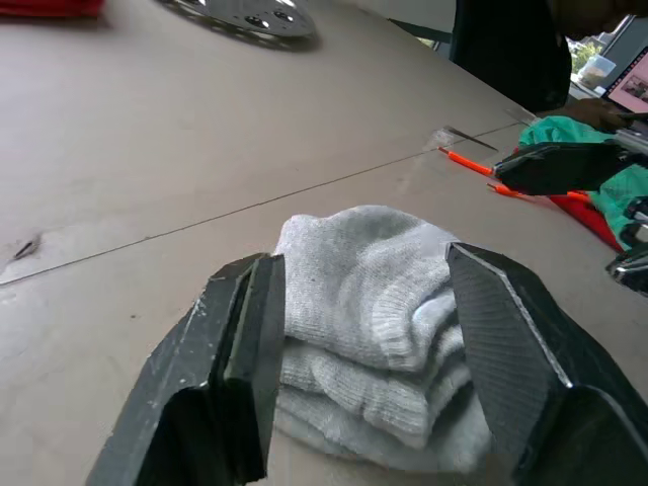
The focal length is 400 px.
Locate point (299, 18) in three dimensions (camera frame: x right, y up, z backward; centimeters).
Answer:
(-2.7, 23.2, -41.0)

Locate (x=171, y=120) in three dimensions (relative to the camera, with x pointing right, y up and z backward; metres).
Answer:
(-0.085, 0.067, -0.219)

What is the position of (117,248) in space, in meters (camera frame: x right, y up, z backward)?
(-0.079, -0.003, -0.150)

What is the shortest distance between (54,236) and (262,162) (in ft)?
0.367

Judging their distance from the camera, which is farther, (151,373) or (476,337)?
(476,337)

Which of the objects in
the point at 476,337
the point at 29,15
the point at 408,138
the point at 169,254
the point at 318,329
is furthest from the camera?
the point at 408,138

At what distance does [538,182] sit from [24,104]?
0.245m

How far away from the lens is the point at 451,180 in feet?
0.994

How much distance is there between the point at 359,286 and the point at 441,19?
3.317ft

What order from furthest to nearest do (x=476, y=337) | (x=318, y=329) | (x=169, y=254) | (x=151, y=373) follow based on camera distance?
1. (x=169, y=254)
2. (x=318, y=329)
3. (x=476, y=337)
4. (x=151, y=373)

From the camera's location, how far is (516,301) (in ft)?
0.227

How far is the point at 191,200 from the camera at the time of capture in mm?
182

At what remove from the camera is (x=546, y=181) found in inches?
7.29

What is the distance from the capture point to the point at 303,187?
0.727ft

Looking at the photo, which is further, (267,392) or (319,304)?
(319,304)

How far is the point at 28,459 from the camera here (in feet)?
0.314

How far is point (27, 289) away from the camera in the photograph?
0.127 meters

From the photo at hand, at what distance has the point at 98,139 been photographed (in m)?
0.187

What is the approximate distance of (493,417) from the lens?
2.85 inches

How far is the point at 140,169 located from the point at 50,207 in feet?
0.141

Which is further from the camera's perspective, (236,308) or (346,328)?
(346,328)

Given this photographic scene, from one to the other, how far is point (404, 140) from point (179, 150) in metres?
0.188

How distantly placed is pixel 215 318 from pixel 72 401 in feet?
0.242
